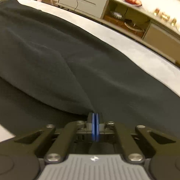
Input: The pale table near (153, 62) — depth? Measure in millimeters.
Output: 384 mm
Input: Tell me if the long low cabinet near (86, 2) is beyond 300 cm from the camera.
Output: no
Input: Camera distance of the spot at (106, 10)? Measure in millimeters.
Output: 1318 mm
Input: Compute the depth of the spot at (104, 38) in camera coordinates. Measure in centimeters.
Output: 39.7 cm
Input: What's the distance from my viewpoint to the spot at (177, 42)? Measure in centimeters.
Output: 111.8 cm
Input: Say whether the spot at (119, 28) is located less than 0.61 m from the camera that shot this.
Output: no
